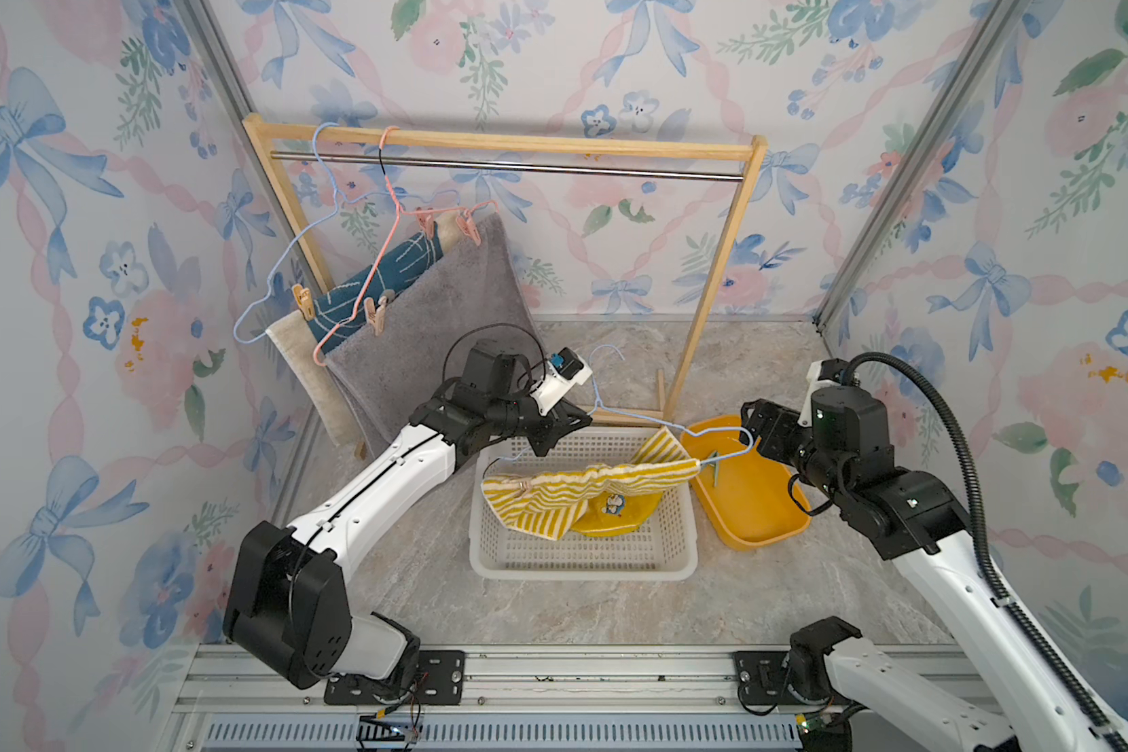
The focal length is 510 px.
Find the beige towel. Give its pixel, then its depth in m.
(295, 339), 0.713 m
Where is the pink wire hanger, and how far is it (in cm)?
(356, 316), 65.5 cm
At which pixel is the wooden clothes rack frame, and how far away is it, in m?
(259, 130), 0.603 m
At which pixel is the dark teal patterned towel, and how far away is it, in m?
(337, 309), 0.731 m
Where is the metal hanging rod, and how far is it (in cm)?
(294, 155), 63.2 cm
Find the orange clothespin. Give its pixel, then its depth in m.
(303, 296), 0.666 m
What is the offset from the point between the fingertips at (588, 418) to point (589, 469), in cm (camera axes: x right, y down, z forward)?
-0.3, 6.7, -4.9
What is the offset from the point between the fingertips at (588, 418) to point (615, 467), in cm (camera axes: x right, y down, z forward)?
3.4, 6.2, -6.3
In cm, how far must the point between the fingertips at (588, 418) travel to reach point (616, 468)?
9.6
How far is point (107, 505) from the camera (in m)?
0.605
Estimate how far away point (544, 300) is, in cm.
123.5
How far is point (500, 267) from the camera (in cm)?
91.4
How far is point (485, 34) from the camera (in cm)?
81.1
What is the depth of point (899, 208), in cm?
99.8
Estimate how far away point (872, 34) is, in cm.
80.1
